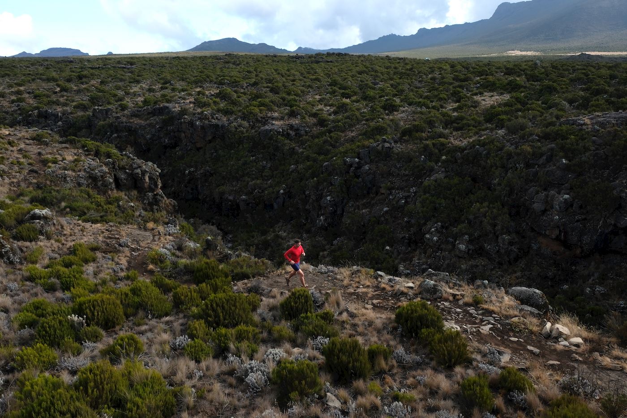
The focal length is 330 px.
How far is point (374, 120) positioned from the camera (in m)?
26.8

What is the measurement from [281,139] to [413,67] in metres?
26.9

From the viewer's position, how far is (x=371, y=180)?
68.8 ft

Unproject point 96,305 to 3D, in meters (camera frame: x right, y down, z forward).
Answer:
(-5.31, 2.37, 8.05)

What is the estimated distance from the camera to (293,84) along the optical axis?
39375 millimetres

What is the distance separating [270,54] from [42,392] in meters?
78.2

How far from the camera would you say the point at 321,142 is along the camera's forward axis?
25.5 m

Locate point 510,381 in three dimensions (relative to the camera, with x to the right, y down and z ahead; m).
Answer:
(3.55, 3.11, 5.93)

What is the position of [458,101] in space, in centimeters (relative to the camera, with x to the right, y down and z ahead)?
(1280, -946, 2903)

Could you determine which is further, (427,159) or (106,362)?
(427,159)

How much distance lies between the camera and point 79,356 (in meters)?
6.57

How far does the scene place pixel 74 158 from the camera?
21.5 meters

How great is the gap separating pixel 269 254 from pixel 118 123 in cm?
2246

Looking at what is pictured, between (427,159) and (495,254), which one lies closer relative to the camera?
(495,254)

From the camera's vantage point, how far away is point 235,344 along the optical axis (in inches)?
279

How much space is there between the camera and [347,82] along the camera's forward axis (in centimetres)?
3931

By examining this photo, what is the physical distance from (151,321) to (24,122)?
3468 cm

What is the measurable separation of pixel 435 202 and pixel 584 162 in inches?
266

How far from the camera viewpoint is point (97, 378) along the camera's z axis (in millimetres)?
5500

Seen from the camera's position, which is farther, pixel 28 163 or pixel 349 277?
pixel 28 163

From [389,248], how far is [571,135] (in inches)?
435

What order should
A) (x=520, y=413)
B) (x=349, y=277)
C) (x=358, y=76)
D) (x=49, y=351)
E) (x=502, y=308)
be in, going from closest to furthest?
(x=520, y=413) → (x=49, y=351) → (x=502, y=308) → (x=349, y=277) → (x=358, y=76)

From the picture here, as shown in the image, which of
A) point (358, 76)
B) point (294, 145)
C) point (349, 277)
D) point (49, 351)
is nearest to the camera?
point (49, 351)
